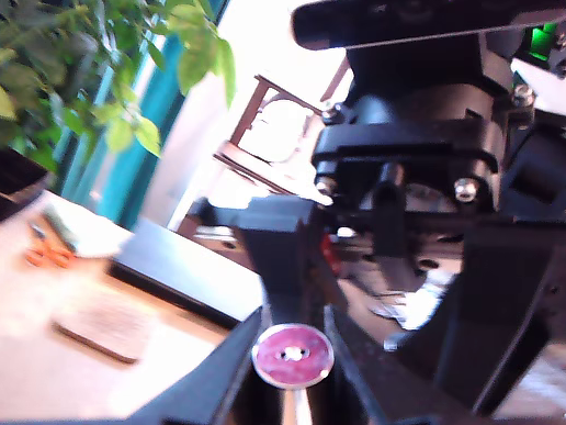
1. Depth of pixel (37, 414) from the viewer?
roughly 16.1 inches
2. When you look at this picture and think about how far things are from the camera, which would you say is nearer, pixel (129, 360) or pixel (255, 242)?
pixel (255, 242)
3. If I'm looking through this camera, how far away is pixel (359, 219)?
roughly 7.1 inches
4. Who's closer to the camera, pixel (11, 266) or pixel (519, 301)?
pixel (519, 301)
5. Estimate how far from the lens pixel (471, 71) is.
roughly 6.9 inches
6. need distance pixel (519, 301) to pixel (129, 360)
roughly 17.7 inches
